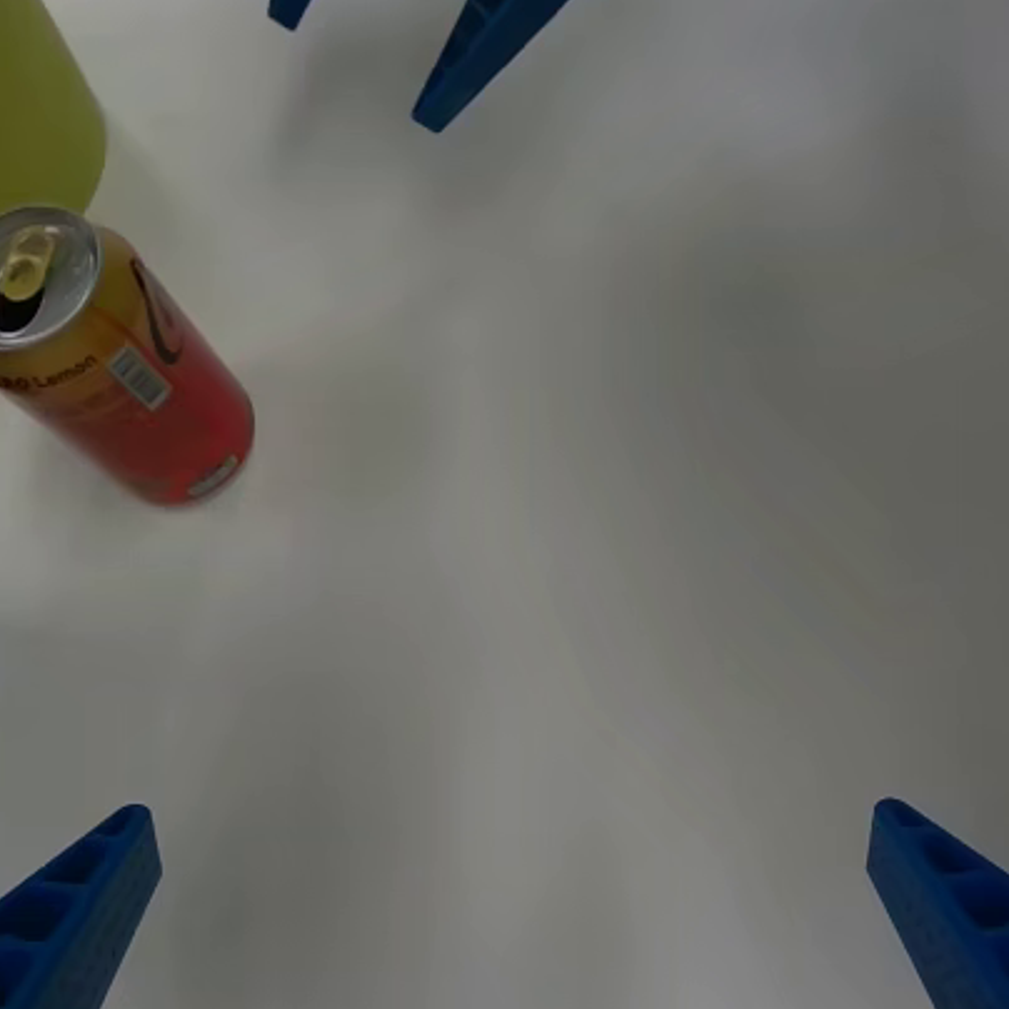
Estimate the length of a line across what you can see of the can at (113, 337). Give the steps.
True size ≈ 6.3 cm
Opposite edges: (47, 428), (156, 281)
Size in the image = √((156 - 47)² + (428 - 281)²) = 183 px
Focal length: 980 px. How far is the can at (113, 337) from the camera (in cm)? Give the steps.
Distance = focal length × true size / size in the image = 980 × 6.3 / 183 = 33.7 cm
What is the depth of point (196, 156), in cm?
47.2
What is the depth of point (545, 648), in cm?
36.6
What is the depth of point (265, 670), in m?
0.38
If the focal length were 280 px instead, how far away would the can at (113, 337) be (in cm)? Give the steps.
Distance = focal length × true size / size in the image = 280 × 6.3 / 183 = 9.6 cm
